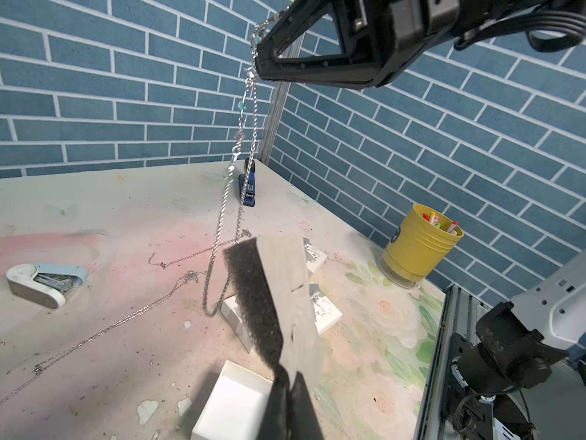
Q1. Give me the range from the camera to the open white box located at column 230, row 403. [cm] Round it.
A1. 26

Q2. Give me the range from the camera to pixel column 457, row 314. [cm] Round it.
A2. 57

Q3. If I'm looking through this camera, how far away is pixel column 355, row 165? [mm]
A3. 760

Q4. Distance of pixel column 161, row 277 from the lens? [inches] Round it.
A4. 14

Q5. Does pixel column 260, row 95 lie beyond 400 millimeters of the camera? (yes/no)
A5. Yes.

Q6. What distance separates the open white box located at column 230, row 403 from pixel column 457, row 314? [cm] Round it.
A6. 55

